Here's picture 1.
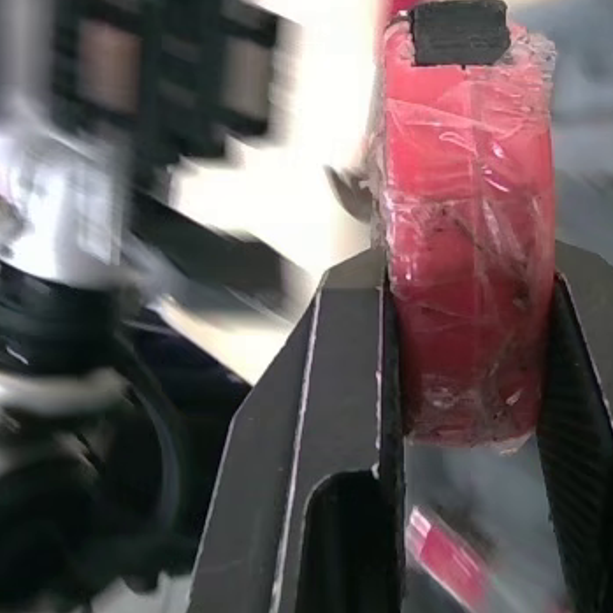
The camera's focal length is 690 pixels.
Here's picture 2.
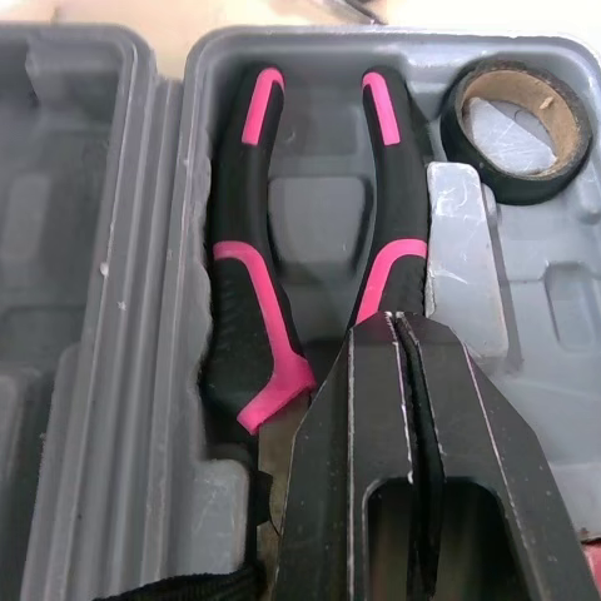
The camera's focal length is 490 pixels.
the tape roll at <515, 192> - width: 4.1 centimeters.
